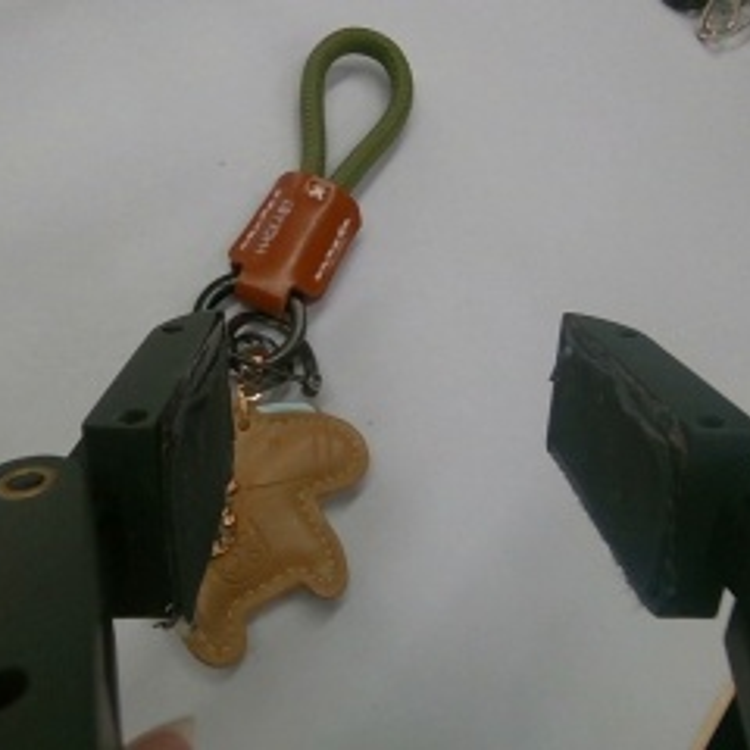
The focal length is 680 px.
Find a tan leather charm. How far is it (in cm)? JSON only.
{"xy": [301, 451], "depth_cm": 15.3}
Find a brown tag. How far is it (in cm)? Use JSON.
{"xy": [292, 245], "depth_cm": 16.9}
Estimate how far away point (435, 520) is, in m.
0.158
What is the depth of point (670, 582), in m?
0.081
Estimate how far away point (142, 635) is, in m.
0.137
